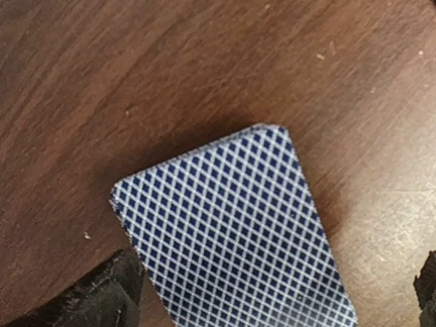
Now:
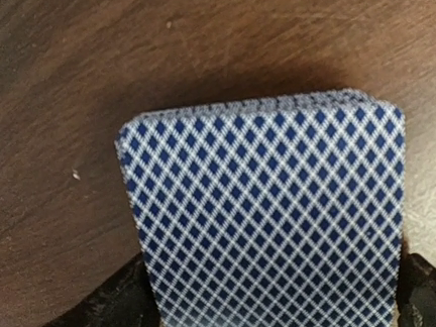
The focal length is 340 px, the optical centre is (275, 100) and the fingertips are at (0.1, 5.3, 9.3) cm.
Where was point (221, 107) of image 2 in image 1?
[173, 159]
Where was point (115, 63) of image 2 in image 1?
[97, 147]
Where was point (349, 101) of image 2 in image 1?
[250, 131]
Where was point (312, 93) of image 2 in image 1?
[234, 133]
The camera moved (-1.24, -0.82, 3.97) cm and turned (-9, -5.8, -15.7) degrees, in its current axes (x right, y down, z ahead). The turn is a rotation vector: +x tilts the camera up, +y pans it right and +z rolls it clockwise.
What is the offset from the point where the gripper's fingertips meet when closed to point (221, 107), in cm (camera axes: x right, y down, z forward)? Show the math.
Match in image 1: (173, 159)
Lens distortion: small
Corrected for the turn = (173, 159) rotated by (9, 5.8, 15.7) degrees = (205, 81)
Disparity in y = 81 - 107 = -26 px
Pixels from centre = 81 - 100 = -19 px
Depth = (focal length * move down - pixels from centre * move ahead) / disparity = (340 * (-0.82) - (-19) * 3.97) / (-26) = (-278.8 - (-75.43)) / (-26) = -203.37 / (-26) = 7.8 cm
Right of the camera = (x - centre x) * depth / focal length = (221 - 275) * 7.8 / 340 = -1.2 cm
Down from the camera = (y - centre y) * depth / focal length = (107 - 100) * 7.8 / 340 = 0.2 cm
From the fingertips = (right, down, depth) - fingertips = (-1.2, 0.2, 7.8) - (0.1, 5.3, 9.3) = (-1.3, -5.1, -1.5) cm
Is that point where the fingertips would close? no
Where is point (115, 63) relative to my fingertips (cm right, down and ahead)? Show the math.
Match in image 1: (97, 147)
Lens distortion: too large to triangulate
Depth: about 8.9 cm
Right of the camera: about -4.5 cm
Down from the camera: about -1.1 cm
From the fingertips = (right, down, depth) - fingertips = (-4.5, -1.1, 8.9) - (0.1, 5.3, 9.3) = (-4.6, -6.4, -0.4) cm
Is that point where the fingertips would close? no
